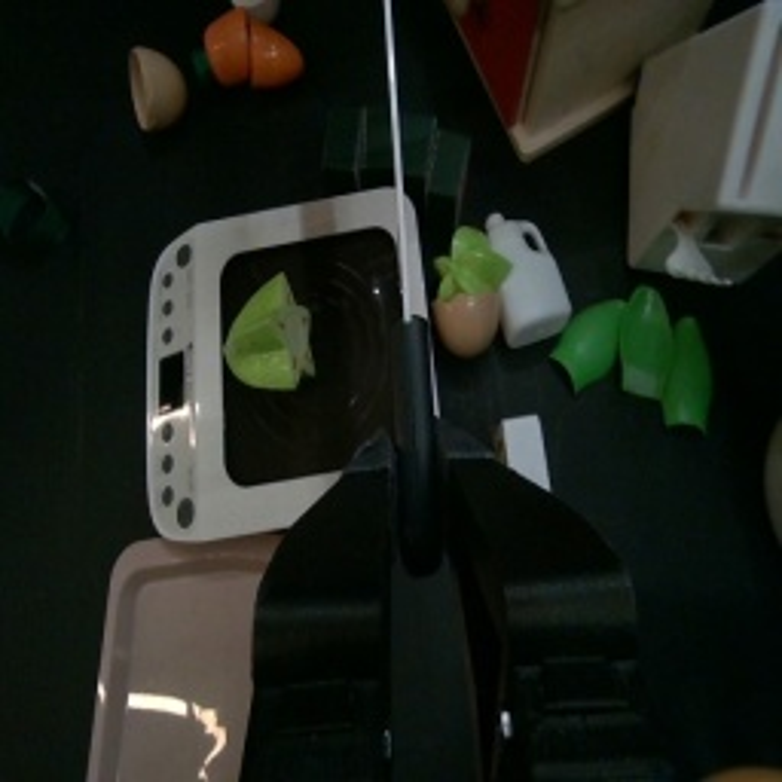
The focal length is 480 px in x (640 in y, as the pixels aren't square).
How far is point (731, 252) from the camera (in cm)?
26.9
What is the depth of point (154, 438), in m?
0.284
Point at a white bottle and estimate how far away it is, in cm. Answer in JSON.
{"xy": [536, 303], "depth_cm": 28.6}
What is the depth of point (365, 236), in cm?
29.5
